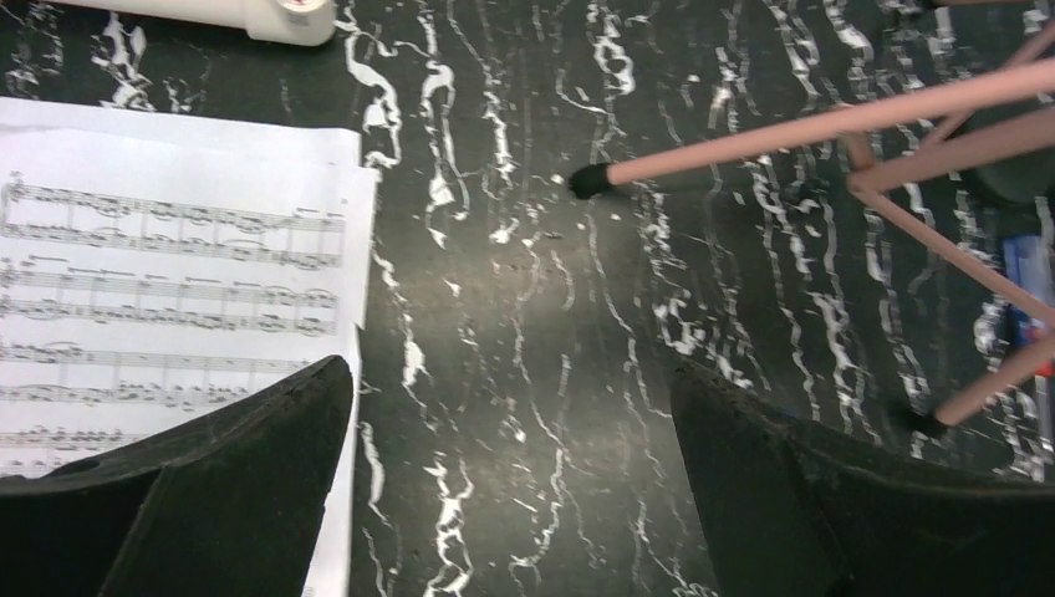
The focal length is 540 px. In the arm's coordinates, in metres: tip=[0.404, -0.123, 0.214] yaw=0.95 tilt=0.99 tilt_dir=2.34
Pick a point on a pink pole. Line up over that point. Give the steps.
Pink pole: pixel (1017, 83)
Where the gripper would land: (431, 357)
Gap right in the image ≈ 0.222 m
Gap up in the image ≈ 0.116 m
Image right, in the arm's axes = (cos(yaw), sin(yaw)) = (cos(0.95), sin(0.95)) = (0.582, 0.813)
Image up, in the arm's axes = (-sin(yaw), cos(yaw)) = (-0.813, 0.582)
Move = gap right · image right + gap up · image up = 0.222 · (0.582, 0.813) + 0.116 · (-0.813, 0.582) = (0.035, 0.248) m
Target = tip + move = (0.404, -0.123) + (0.035, 0.248) = (0.439, 0.125) m
Distance to move = √(0.035² + 0.248²) = 0.250 m
Lined up already (within 0.02 m)? 0.250 ≥ 0.02, so no
